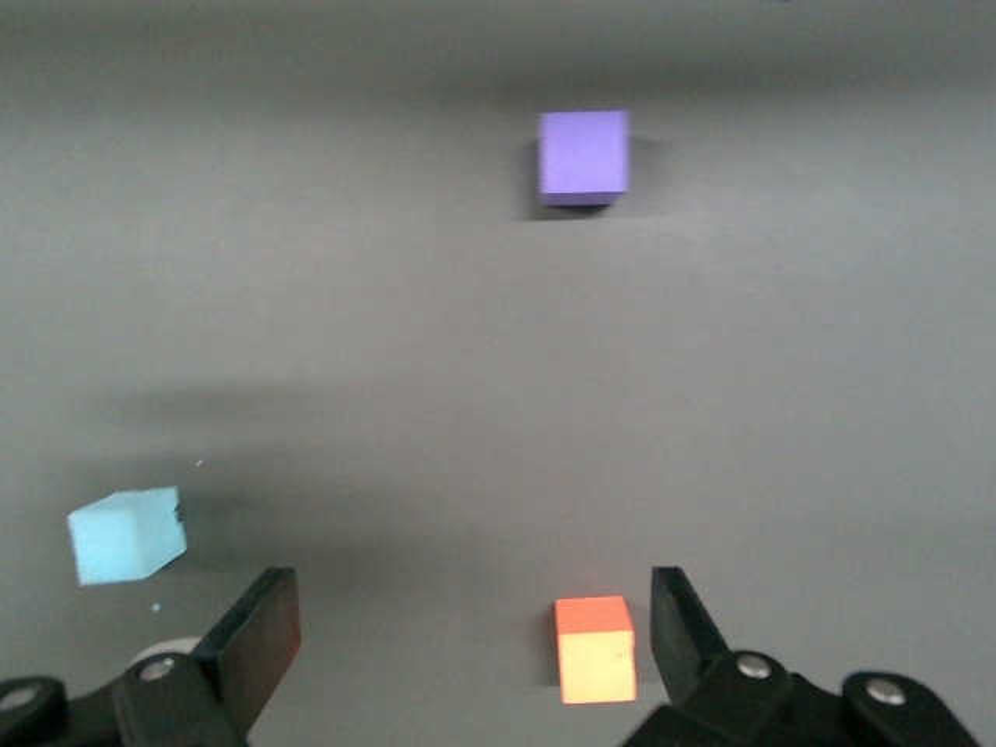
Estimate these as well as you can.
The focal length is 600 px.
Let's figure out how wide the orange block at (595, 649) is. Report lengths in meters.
Probably around 0.066 meters.
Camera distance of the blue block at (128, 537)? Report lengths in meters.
Its depth is about 0.504 meters.
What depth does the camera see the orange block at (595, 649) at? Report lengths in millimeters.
Approximately 506 millimeters.
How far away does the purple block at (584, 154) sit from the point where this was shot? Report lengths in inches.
Somewhere near 18.1 inches.
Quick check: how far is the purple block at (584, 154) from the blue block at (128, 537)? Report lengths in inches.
Just about 19.2 inches.
